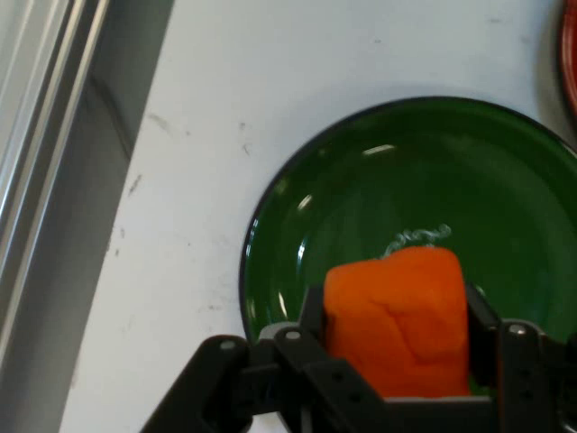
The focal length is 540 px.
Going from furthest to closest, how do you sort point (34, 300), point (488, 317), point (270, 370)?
point (34, 300) → point (488, 317) → point (270, 370)

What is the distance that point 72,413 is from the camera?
1.360 ft

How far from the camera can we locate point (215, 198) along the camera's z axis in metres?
0.411

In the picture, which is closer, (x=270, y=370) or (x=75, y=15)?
(x=270, y=370)

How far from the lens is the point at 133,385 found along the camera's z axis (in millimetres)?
402

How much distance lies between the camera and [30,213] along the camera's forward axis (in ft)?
1.694

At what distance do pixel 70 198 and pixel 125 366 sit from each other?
0.292m

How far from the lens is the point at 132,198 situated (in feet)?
1.430

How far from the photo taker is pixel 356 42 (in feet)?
1.310

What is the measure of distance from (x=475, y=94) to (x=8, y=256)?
414mm

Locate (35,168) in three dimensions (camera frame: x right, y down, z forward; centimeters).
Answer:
(-23.6, -4.5, 51.2)

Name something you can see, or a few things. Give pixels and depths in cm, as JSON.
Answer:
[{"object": "green plate", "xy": [361, 207], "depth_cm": 36.8}]

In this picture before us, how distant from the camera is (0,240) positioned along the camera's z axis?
49.1cm

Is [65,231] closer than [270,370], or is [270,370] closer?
[270,370]

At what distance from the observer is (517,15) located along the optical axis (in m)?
0.363

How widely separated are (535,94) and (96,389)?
0.370m

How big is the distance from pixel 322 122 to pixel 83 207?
1.248 feet

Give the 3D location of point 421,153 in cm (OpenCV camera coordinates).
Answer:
(8.7, -4.1, 35.8)
